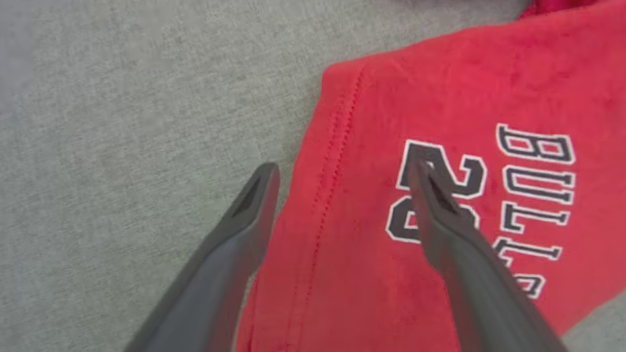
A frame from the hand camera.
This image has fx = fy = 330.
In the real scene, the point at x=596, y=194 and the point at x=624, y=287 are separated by 4.5 centimeters, point to point.
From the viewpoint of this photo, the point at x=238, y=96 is 14.8 centimeters away.
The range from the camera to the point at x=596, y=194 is 12.6 centimeters.
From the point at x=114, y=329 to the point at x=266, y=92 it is 12.1 centimeters.
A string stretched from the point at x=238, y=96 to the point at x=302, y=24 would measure 4.5 centimeters.
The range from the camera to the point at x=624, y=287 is 13.3 centimeters.
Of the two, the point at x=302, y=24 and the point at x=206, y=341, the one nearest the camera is the point at x=206, y=341.
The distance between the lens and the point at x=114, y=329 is 14.7 centimeters.
